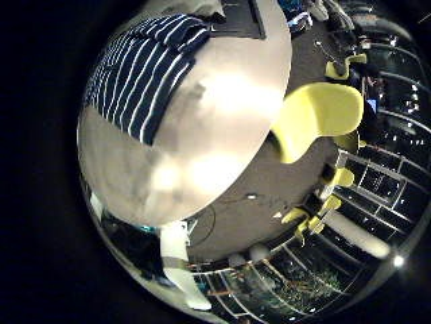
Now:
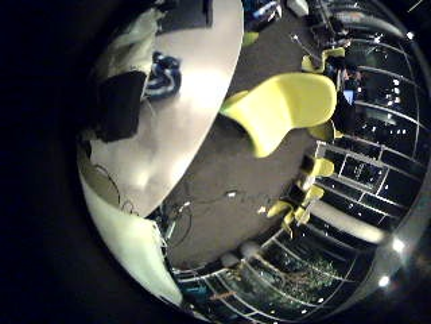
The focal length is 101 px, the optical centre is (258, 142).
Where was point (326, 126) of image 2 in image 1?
[350, 135]
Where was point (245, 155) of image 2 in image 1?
[269, 160]
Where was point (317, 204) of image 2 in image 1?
[332, 215]
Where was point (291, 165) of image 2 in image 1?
[312, 173]
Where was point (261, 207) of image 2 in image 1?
[278, 212]
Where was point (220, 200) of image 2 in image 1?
[239, 201]
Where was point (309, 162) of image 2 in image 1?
[329, 171]
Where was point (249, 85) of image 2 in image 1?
hidden
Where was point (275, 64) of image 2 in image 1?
[301, 70]
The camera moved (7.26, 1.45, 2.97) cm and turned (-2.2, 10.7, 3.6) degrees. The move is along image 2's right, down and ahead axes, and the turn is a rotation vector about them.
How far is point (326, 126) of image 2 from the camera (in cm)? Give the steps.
In image 1: (350, 135)
Lens distortion: too large to triangulate
Depth ≈ 94.1 cm
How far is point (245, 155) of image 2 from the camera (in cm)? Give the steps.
In image 1: (269, 160)
Lens distortion: small
Corrected for the turn = (269, 160) rotated by (2.2, -10.7, -3.6) degrees = (251, 156)
Disparity in x = 251 − 245 = 6 px, too small to triangulate
Depth ≈ 126.7 cm
